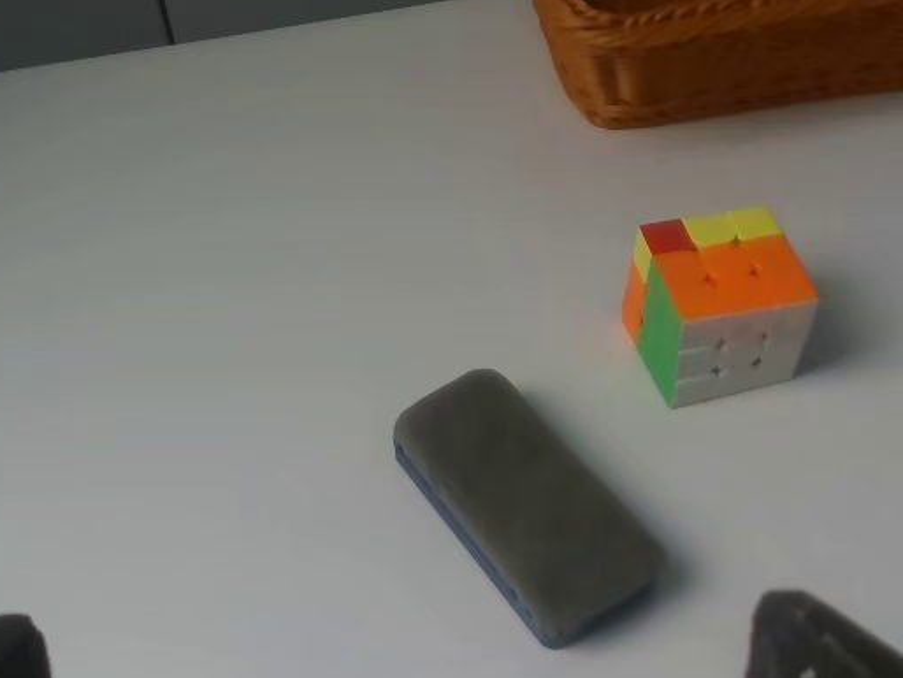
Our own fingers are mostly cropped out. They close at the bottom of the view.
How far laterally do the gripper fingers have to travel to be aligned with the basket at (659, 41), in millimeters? right 139 millimeters
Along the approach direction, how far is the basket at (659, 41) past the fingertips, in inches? 16.0 inches
